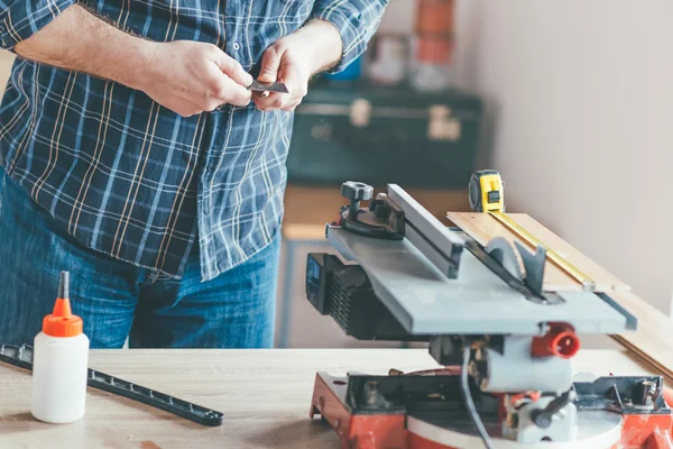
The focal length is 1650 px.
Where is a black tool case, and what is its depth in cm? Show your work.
Pixel: (384, 137)
Opposite edges: (294, 135), (478, 137)
Span in pixels = √((478 − 294)² + (137 − 135)²) = 184 px
Actual span ≈ 48.4 cm
Depth = focal length × actual span / span in pixels = 1650 × 48.4 / 184 = 434.0 cm
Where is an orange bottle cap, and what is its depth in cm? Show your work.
Pixel: (62, 314)
Opposite edges: (62, 336), (64, 272)
Span in pixels = √((64 − 62)² + (336 − 272)²) = 64 px
Actual span ≈ 7.5 cm
Depth = focal length × actual span / span in pixels = 1650 × 7.5 / 64 = 193.4 cm
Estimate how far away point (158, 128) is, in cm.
233.3
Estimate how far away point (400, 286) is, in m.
1.871
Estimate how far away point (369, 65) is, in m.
4.646
